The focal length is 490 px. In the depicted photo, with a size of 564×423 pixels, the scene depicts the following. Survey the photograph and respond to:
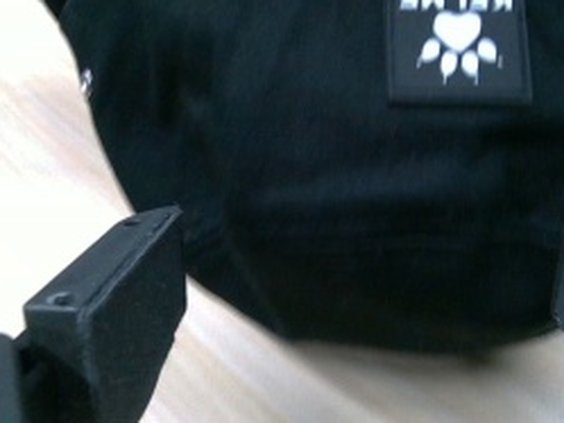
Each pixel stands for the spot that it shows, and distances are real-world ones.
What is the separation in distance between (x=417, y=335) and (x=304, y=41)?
0.303 ft

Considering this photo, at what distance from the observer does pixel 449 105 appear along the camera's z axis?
112 millimetres

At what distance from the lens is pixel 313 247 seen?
0.129m

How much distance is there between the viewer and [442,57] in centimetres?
11.3

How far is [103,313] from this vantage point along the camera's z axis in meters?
0.067

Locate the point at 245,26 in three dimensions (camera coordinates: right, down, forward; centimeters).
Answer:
(-0.9, -4.8, 12.7)

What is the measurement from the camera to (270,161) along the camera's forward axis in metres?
0.128

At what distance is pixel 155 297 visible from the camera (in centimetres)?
8.3

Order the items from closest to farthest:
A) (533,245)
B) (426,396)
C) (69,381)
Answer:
(69,381)
(533,245)
(426,396)

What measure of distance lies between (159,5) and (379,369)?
14.0 cm

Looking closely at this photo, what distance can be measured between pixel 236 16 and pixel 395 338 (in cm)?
10.6

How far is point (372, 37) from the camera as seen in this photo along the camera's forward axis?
117 mm

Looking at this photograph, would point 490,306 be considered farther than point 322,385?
No

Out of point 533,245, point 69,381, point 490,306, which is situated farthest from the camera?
point 490,306

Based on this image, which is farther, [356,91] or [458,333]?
[458,333]

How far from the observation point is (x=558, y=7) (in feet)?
0.365

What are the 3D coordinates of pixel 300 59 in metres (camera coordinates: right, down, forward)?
(0.005, -0.038, 0.122)

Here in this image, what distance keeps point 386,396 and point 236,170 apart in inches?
3.86

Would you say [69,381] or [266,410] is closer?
[69,381]

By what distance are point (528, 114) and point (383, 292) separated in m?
0.059

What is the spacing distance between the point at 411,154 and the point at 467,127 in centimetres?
1.5

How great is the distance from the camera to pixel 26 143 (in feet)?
1.048

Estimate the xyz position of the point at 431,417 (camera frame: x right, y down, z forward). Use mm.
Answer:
(51, 70, 164)
